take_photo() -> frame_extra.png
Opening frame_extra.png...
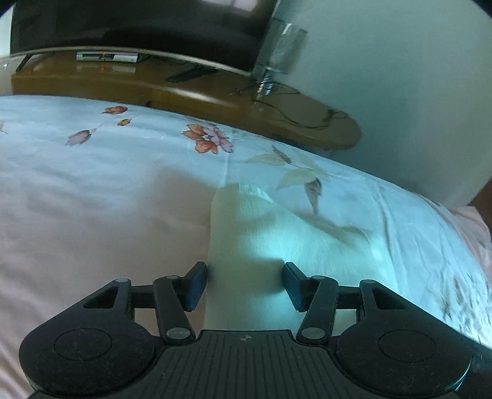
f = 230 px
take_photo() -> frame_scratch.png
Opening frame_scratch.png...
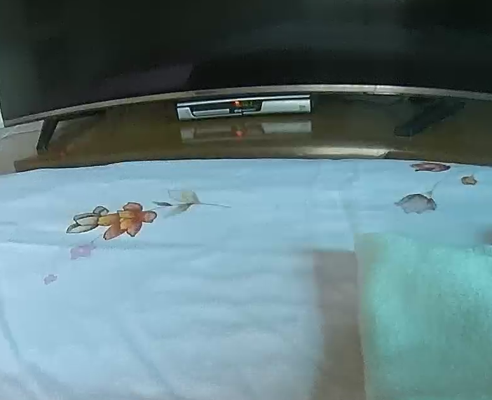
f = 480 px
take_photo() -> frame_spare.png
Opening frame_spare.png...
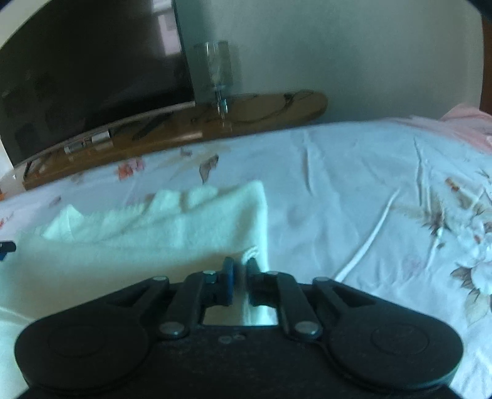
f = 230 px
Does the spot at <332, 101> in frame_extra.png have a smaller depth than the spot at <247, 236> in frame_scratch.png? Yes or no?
no

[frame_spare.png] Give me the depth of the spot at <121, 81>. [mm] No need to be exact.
approximately 657 mm

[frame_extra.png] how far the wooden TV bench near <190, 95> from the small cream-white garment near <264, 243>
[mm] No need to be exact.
approximately 555 mm

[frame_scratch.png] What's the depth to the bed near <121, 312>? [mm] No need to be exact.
approximately 252 mm

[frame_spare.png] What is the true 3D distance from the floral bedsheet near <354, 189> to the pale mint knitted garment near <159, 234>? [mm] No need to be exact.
approximately 218 mm

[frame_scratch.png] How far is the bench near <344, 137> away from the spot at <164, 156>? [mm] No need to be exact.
approximately 329 mm

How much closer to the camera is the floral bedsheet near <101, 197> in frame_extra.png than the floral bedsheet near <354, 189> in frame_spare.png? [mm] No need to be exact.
57 mm

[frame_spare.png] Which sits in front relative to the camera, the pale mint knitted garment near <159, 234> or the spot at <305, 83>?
the pale mint knitted garment near <159, 234>

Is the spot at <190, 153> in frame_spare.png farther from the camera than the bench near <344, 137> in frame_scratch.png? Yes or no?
no

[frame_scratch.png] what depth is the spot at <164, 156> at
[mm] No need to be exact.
approximately 888 mm

